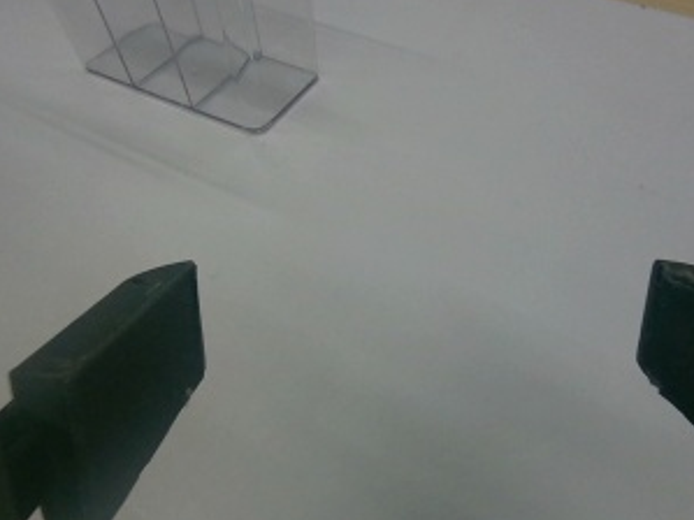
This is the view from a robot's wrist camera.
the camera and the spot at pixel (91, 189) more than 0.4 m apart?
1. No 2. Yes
1

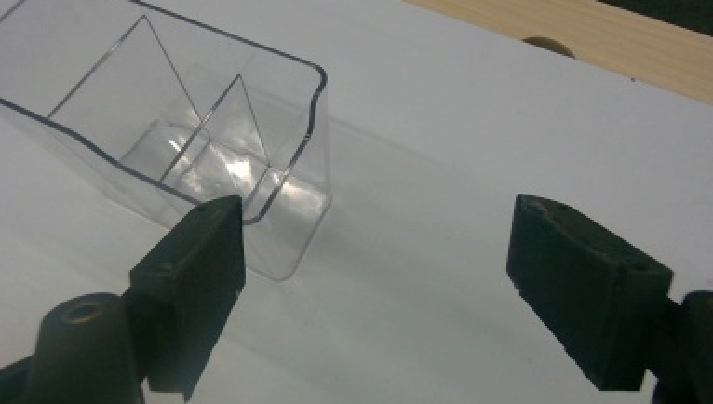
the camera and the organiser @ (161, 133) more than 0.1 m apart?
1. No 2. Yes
2

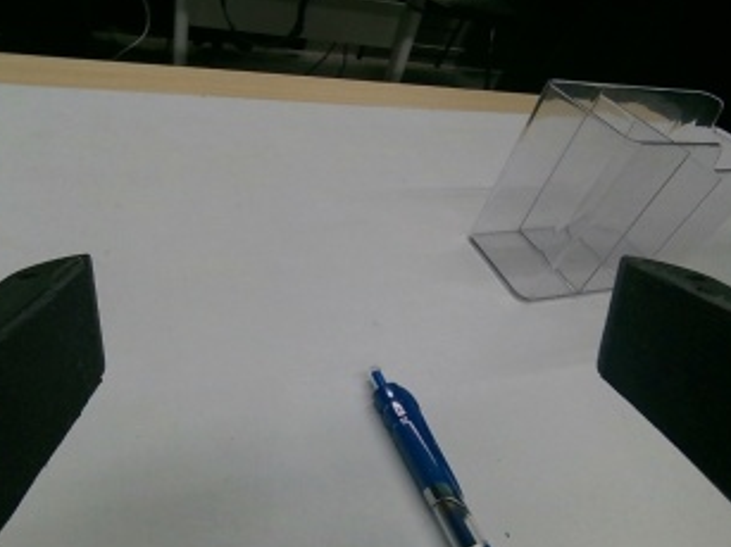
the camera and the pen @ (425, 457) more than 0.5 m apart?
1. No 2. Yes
1

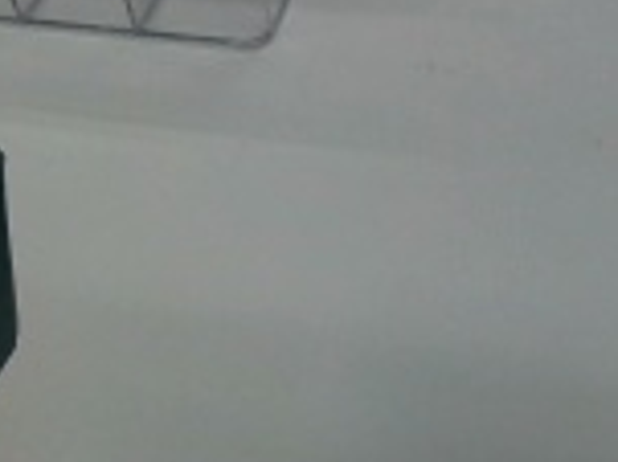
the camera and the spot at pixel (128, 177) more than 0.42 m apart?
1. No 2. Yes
1

